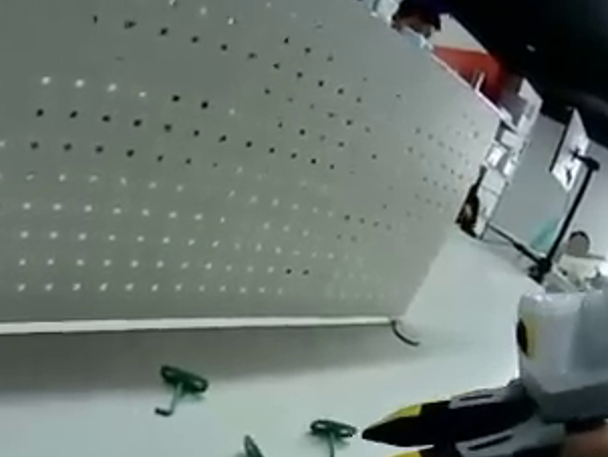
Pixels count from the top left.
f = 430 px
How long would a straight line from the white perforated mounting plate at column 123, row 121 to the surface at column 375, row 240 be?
34.1 cm
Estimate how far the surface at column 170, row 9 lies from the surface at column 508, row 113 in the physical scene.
500.6 cm
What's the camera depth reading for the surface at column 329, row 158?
43.9 cm
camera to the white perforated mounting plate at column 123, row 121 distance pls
30.7 cm
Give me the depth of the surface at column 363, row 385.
46.5 cm
